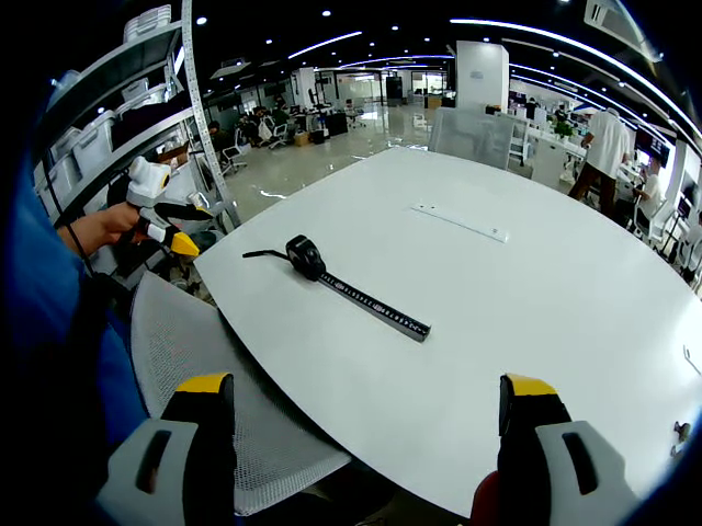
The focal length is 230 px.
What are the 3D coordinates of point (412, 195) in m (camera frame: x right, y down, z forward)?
(0.173, -0.242, 0.727)

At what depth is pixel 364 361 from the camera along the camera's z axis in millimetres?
356

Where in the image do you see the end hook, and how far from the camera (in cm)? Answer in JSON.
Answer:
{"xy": [422, 334], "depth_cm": 36.2}

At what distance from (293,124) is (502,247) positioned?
545.8 centimetres

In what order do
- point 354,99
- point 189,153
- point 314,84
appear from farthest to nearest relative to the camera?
1. point 354,99
2. point 314,84
3. point 189,153

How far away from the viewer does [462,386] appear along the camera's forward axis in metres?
0.303

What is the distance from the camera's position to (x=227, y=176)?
12.220 ft

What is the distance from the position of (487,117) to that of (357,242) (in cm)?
96.8

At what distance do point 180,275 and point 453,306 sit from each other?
131.7cm

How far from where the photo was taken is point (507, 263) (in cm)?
46.9

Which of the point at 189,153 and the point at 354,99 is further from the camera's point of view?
the point at 354,99

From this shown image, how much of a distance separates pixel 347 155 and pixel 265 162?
164.1 cm

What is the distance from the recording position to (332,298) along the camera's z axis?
456 mm

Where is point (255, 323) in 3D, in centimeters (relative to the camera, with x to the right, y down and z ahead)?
(-21.4, 11.1, 43.0)

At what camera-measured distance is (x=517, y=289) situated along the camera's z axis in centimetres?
41.3

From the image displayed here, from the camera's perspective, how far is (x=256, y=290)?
0.497 metres

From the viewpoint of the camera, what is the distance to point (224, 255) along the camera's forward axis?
614 mm

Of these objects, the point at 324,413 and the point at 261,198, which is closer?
the point at 324,413
